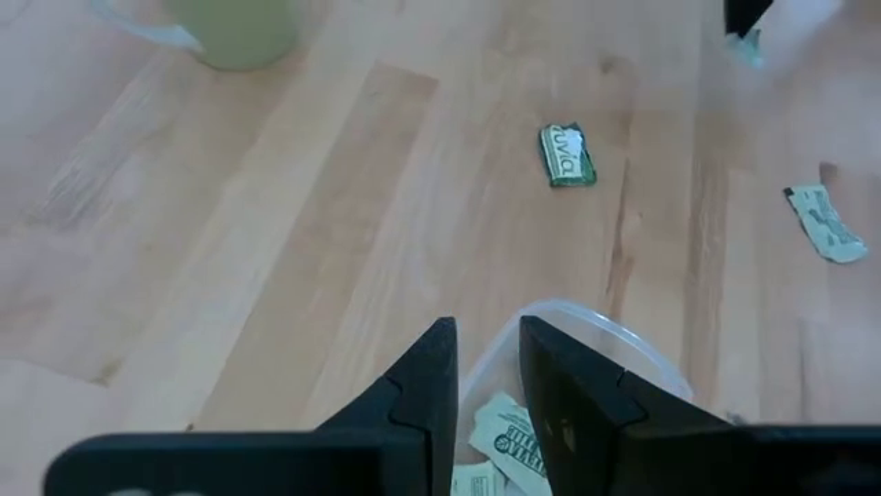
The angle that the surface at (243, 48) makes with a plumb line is 2°.
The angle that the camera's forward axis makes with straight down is 25°.
